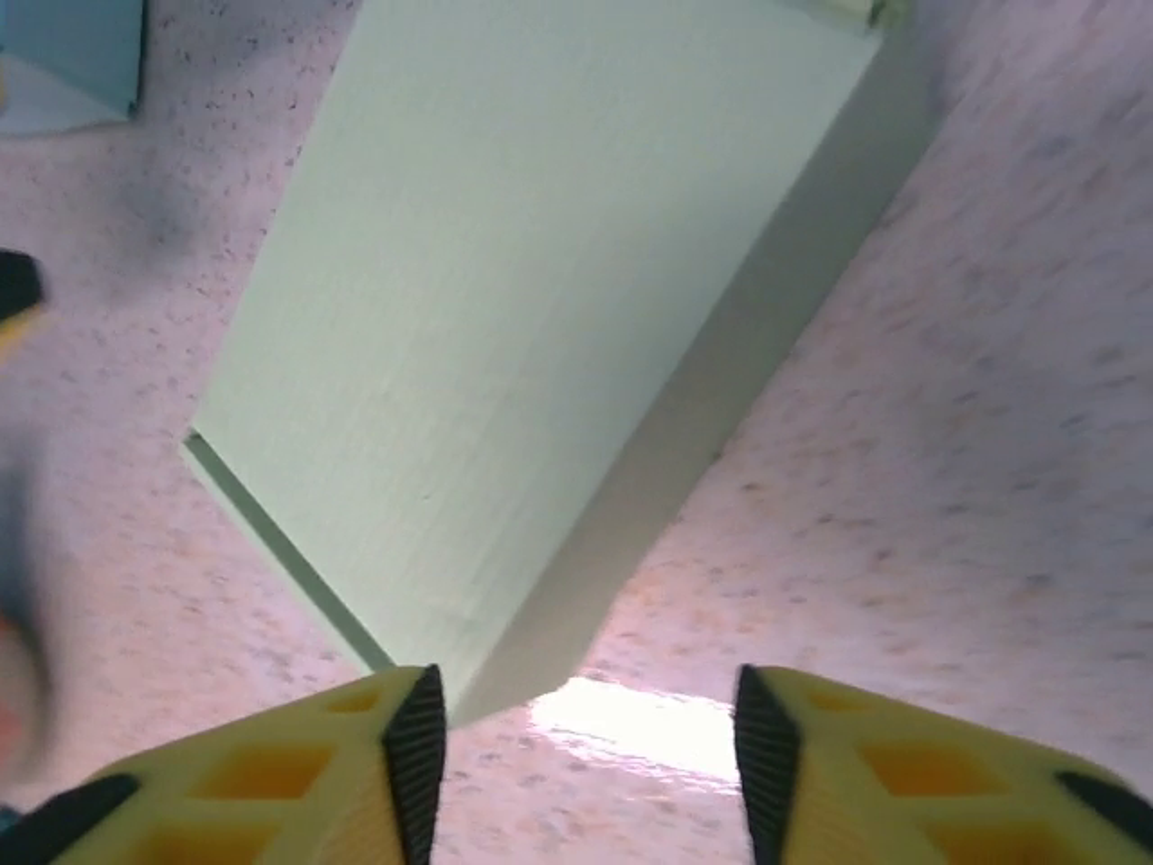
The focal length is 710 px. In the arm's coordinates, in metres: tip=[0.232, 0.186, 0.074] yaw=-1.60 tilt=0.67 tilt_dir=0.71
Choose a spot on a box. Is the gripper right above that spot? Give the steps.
Box: at (521, 305)
Going straight down, the gripper lands at: (735, 605)
Error right in the image ≈ -0.025 m
Error up in the image ≈ 0.059 m
Image right, in the arm's axes = (cos(yaw), sin(yaw)) = (cos(-1.60), sin(-1.60)) = (-0.029, -1.000)
Image up, in the arm's axes = (-sin(yaw), cos(yaw)) = (1.000, -0.029)
Move = error right × image right + error up × image up = -0.025 × (-0.029, -1.000) + 0.059 × (1.000, -0.029) = (0.060, 0.023) m
Target = tip + move = (0.232, 0.186) + (0.060, 0.023) = (0.292, 0.209) m
Length of the move = √(0.060² + 0.023²) = 0.064 m
Lined up (within 0.02 m)? 0.064 ≥ 0.02, so no
